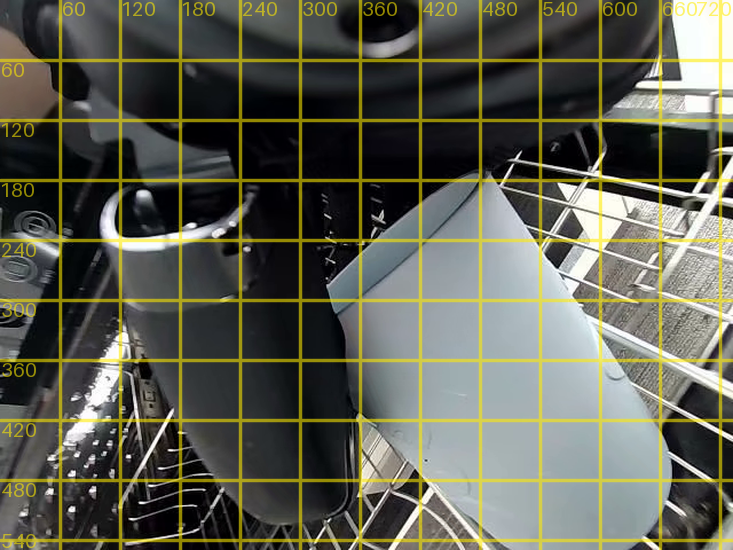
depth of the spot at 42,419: 19 cm
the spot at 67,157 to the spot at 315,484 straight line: 18 cm
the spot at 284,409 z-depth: 7 cm
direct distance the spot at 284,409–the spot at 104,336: 18 cm
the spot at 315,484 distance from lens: 8 cm
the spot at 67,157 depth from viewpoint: 15 cm
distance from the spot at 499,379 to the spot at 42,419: 24 cm
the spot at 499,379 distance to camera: 8 cm
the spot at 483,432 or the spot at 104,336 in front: the spot at 483,432
